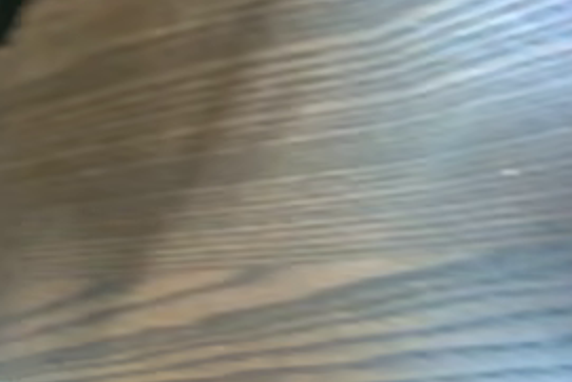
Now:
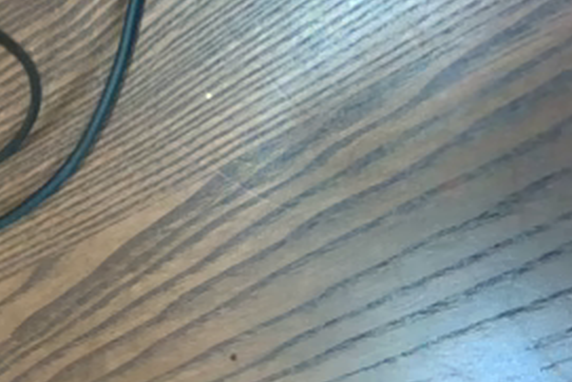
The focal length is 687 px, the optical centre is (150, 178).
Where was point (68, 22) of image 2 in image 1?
[376, 46]
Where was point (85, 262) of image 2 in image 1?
[301, 284]
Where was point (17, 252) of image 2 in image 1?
[231, 249]
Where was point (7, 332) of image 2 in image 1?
[191, 318]
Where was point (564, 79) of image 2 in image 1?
out of view
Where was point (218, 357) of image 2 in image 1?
out of view
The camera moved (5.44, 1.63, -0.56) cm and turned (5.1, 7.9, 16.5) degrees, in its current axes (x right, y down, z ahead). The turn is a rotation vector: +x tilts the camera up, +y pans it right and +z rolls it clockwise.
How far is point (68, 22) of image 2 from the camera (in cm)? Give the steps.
Match in image 1: (376, 46)
Lens distortion: small
Corrected for the turn = (376, 46) rotated by (-5.1, -7.9, -16.5) degrees = (238, 68)
Shift in x = 238 - 68 = 170 px
Pixels from centre = 238 - 150 = 88 px
Depth = (focal length × move right - pixels from centre × move ahead) / shift = (687 × 5.44 - 88 × (-0.56)) / 170 = (3737.28 - (-49.28)) / 170 = 3786.56 / 170 = 22.3 cm
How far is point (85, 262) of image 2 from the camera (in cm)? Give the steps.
Match in image 1: (301, 284)
Lens distortion: small
Corrected for the turn = (301, 284) rotated by (-5.1, -7.9, -16.5) degrees = (239, 310)
Shift in x = 239 - 85 = 154 px
Pixels from centre = 239 - 150 = 89 px
Depth = (focal length × move right - pixels from centre × move ahead) / shift = (687 × 5.44 - 89 × (-0.56)) / 154 = (3737.28 - (-49.84)) / 154 = 3787.12 / 154 = 24.6 cm
